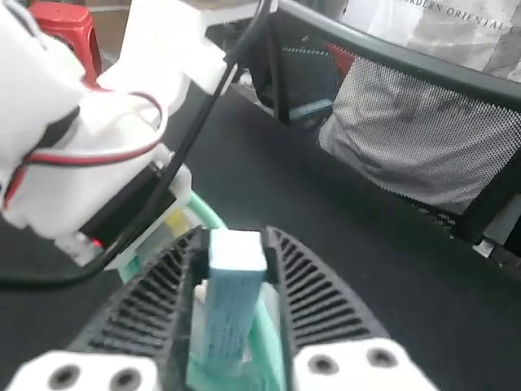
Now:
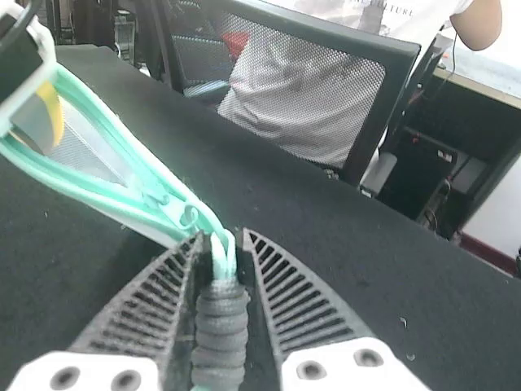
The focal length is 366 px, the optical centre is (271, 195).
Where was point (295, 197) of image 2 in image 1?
[404, 256]
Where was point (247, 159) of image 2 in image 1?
[349, 203]
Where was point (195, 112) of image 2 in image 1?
[297, 143]
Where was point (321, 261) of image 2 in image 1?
[435, 347]
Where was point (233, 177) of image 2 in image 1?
[334, 227]
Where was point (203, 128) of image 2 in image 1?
[304, 163]
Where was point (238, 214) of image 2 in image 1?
[340, 275]
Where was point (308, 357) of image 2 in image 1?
on the gripper
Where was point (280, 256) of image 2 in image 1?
on the gripper
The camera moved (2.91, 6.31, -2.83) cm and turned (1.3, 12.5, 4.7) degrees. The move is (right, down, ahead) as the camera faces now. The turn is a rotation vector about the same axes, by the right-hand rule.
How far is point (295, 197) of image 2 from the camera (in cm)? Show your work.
Match in image 1: (404, 256)
Lens distortion: small
Corrected for the turn = (404, 256) rotated by (-1.3, -12.5, -4.7) degrees = (324, 254)
Disparity in y = 254 - 197 = 57 px
Pixels from centre = 254 - 195 = 59 px
Depth = (focal length * move down - pixels from centre * move ahead) / disparity = (366 * 6.31 - 59 * (-2.83)) / 57 = (2309.46 - (-166.97)) / 57 = 2476.43 / 57 = 43.4 cm
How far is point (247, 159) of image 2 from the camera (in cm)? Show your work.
Match in image 1: (349, 203)
Lens distortion: small
Corrected for the turn = (349, 203) rotated by (-1.3, -12.5, -4.7) degrees = (269, 208)
Disparity in y = 208 - 159 = 49 px
Pixels from centre = 208 - 195 = 13 px
Depth = (focal length * move down - pixels from centre * move ahead) / disparity = (366 * 6.31 - 13 * (-2.83)) / 49 = (2309.46 - (-36.79)) / 49 = 2346.25 / 49 = 47.9 cm
